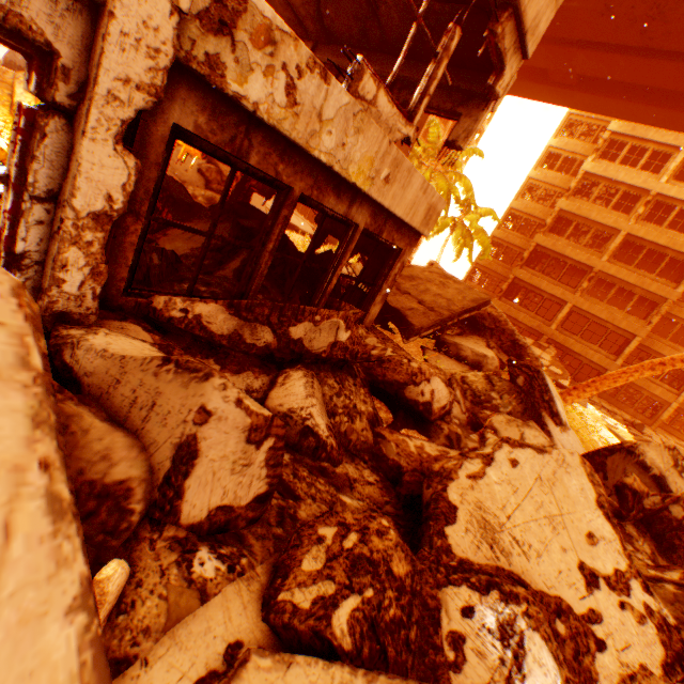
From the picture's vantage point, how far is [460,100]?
6.41 metres

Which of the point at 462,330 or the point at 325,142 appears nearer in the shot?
the point at 325,142

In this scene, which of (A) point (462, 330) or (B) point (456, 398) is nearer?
(B) point (456, 398)

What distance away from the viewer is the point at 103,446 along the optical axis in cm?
213

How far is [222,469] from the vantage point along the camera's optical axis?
2328 millimetres

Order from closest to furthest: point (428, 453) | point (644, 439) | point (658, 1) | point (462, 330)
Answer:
point (428, 453) < point (462, 330) < point (658, 1) < point (644, 439)

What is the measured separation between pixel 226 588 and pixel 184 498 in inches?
24.8

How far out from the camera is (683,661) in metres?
2.38

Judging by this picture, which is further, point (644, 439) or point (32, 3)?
point (644, 439)

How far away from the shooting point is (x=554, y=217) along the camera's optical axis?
27609 mm

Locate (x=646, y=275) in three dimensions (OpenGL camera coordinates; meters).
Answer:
(21.71, 4.77, -24.42)

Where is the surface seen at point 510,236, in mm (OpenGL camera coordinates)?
(16657, 10418, -33844)

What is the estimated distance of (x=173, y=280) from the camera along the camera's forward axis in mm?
4242

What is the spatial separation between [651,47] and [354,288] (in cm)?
2071

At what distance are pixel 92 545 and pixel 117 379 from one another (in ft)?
3.20

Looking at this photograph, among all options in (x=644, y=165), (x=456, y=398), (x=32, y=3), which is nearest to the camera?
(x=32, y=3)

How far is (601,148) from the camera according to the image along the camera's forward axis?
25953 millimetres

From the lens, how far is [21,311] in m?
1.61

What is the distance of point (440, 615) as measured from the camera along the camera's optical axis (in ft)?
7.27

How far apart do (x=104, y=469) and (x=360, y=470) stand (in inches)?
91.5

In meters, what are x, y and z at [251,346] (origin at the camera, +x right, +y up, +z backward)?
(-0.99, -0.05, -3.74)

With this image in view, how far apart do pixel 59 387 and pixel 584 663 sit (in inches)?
150

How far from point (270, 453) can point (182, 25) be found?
297cm
